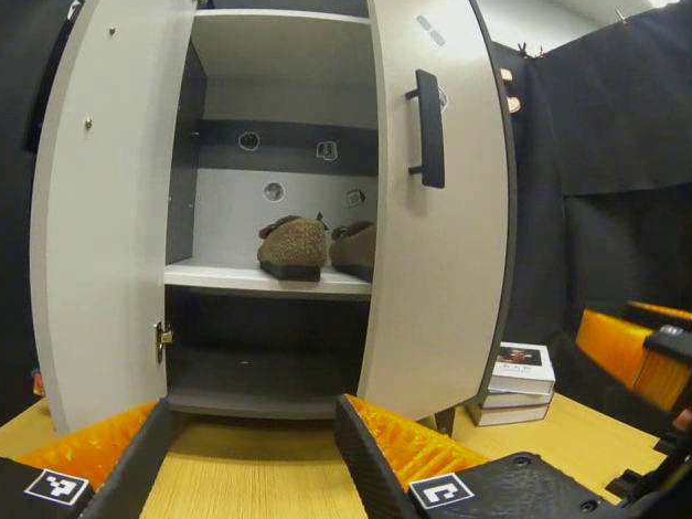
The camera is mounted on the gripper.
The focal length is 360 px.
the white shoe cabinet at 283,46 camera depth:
0.574 m.
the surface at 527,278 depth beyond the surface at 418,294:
0.772 m.
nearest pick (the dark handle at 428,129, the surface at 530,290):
The dark handle at 428,129.
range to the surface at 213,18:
0.448 m.
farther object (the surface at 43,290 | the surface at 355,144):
The surface at 355,144.
